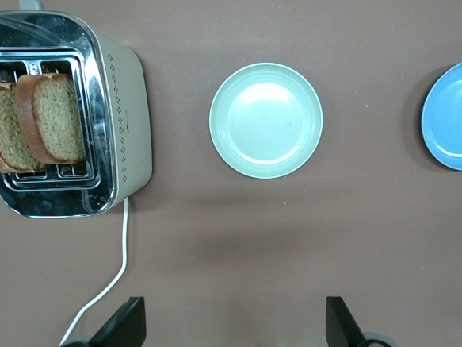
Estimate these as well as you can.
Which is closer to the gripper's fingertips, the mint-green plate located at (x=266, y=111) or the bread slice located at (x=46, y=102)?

The bread slice

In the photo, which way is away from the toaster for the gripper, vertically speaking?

Down

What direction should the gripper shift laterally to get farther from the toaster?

Right

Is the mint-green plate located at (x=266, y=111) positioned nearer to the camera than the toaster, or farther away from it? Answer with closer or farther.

Farther

